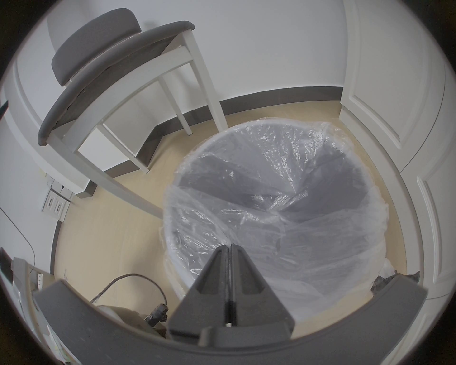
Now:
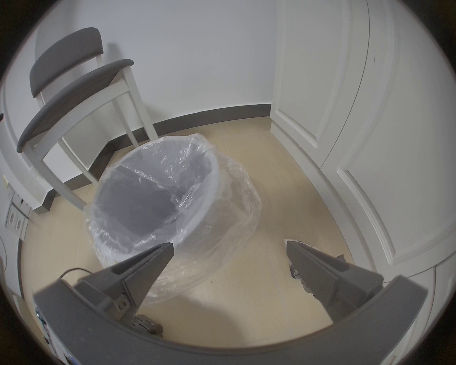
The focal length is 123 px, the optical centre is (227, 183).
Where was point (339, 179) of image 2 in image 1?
[417, 189]
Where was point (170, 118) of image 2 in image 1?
[225, 99]
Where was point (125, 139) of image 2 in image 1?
[174, 123]
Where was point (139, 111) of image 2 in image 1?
[206, 85]
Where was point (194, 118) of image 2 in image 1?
[252, 99]
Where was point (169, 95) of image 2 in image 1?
[224, 74]
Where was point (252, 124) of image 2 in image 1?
[317, 108]
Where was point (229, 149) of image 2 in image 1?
hidden
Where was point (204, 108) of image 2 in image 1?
[264, 88]
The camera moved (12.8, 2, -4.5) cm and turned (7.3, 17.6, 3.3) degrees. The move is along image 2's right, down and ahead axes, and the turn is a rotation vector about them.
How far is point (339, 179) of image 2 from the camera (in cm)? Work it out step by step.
In image 1: (417, 189)
Lens distortion: too large to triangulate
Depth by eye ~ 28.0 cm
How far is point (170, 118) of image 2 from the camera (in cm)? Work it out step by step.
In image 1: (225, 99)
Lens distortion: too large to triangulate
Depth by eye ~ 67.4 cm
